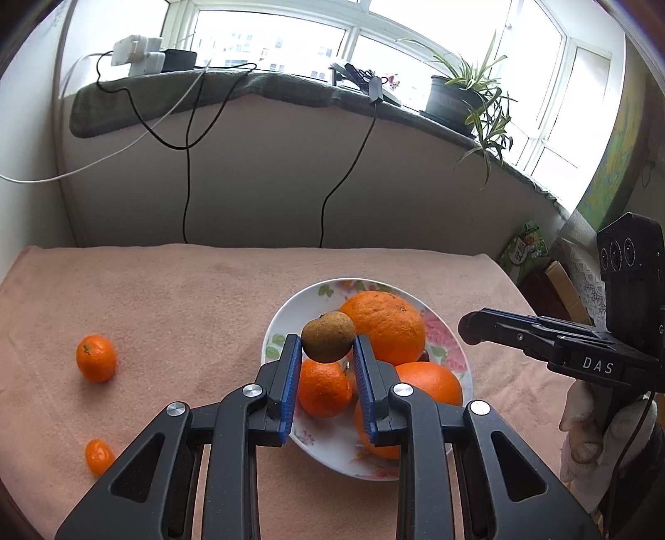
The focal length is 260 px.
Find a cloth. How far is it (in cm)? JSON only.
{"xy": [185, 315], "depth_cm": 19.9}
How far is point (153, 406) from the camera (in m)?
0.137
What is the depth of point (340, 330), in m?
0.117
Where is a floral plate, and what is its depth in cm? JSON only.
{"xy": [331, 441], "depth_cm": 14.1}
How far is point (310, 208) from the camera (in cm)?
42.2
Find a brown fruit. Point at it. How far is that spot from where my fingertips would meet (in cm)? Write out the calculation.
Where the fingertips would meet: at (326, 342), depth ≈ 13.1 cm
Brown fruit: at (328, 336), depth ≈ 11.5 cm
Ahead = object depth − fingertip depth = 11.5 − 13.1 = -1.6 cm
Right of the fingertips ≈ 0.1 cm
Down from the fingertips ≈ -0.7 cm
Distance = √(ahead² + right² + down²) = √((-1.6)² + 0.1² + (-0.7)²) = 1.7 cm
